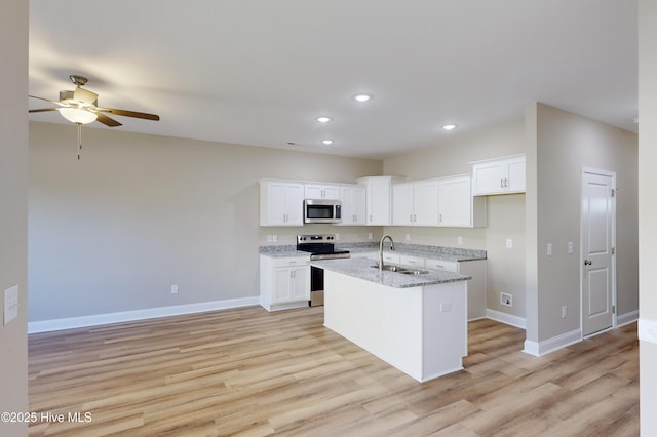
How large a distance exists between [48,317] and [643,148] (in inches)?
240

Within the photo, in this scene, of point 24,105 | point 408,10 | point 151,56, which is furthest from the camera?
point 151,56

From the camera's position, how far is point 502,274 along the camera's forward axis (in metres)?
4.68

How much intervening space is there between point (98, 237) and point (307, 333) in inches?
126

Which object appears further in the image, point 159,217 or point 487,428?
point 159,217

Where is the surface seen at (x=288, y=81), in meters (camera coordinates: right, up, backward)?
(-0.36, 1.25, -3.01)

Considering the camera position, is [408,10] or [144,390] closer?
[408,10]

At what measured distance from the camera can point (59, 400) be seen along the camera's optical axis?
2.70m

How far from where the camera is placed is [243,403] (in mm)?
2643

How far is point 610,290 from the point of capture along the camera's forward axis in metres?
4.34

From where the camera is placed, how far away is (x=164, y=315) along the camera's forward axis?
16.2 ft

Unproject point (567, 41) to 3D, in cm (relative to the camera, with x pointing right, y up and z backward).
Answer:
(167, 124, -232)

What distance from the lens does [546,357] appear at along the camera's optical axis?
3469 mm

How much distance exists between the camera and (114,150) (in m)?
4.69

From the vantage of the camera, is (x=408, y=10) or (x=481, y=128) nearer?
(x=408, y=10)

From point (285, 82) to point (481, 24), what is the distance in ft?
5.41

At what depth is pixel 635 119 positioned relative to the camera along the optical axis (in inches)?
159

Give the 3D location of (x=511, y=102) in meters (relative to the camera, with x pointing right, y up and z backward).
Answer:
(1.94, 1.23, -3.50)

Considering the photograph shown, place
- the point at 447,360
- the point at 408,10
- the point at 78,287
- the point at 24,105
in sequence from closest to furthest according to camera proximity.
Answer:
the point at 24,105 → the point at 408,10 → the point at 447,360 → the point at 78,287

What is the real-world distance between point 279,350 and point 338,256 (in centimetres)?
236

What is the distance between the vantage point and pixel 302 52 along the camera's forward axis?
2.49 metres

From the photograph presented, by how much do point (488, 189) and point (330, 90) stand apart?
2592 mm

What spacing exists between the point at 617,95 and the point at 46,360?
6413 millimetres
